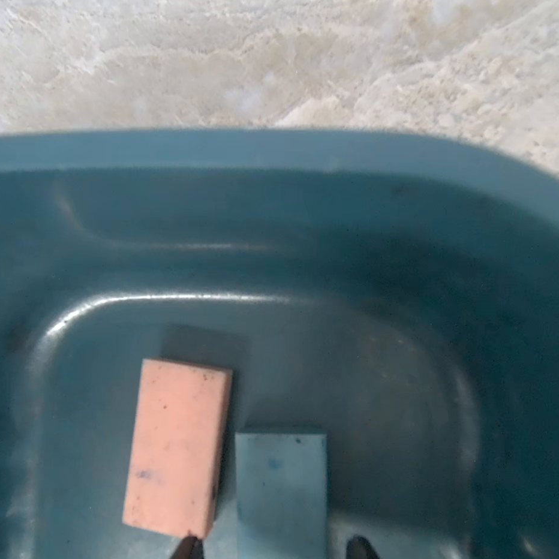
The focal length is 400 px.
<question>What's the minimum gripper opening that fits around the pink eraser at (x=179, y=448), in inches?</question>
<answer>about 1.0 in</answer>
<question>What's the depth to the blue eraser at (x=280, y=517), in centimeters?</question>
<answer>about 10.9 cm</answer>
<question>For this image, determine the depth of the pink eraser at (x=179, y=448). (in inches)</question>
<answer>about 4.4 in</answer>
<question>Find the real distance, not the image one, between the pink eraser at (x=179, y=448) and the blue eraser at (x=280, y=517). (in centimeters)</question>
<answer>about 3.3 cm</answer>
